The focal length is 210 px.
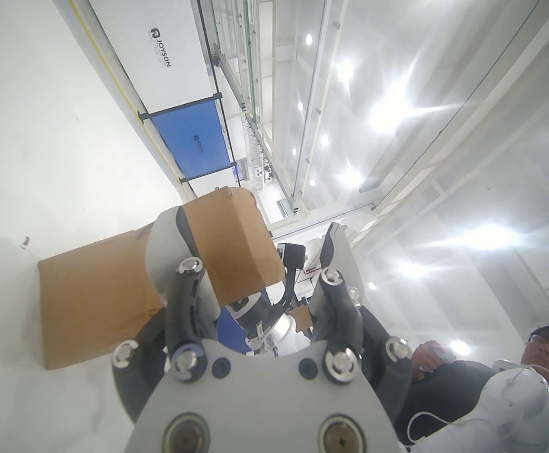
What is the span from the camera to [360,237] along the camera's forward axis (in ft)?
22.166

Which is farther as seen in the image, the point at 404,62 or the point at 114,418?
the point at 404,62

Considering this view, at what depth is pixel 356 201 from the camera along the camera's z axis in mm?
5930

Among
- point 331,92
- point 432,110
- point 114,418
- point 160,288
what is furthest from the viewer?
point 331,92

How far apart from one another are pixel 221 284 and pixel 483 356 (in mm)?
6286

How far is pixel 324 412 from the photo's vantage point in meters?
0.050

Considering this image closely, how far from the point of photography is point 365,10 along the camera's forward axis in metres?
3.213

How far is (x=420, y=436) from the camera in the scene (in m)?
0.361

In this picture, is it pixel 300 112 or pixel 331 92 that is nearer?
pixel 331 92

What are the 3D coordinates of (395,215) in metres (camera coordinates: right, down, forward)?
(3.526, -0.287, 5.531)

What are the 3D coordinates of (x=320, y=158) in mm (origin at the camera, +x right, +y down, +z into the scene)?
(1517, -1924, 5795)

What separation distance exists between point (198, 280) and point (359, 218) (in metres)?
6.592

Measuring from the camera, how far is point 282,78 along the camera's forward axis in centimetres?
538.4

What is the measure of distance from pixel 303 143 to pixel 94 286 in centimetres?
606.8

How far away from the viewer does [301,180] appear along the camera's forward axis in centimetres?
655.3

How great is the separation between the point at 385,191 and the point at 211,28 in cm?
591.9

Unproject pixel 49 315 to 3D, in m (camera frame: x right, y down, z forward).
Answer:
(-0.140, 0.058, 0.122)

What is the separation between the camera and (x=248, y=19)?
4346 millimetres

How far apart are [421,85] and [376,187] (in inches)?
101.53

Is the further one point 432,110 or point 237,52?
point 237,52

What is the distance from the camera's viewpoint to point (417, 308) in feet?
16.800

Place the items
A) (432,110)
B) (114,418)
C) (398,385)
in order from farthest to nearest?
(432,110)
(114,418)
(398,385)

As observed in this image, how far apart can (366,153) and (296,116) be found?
2.087 meters
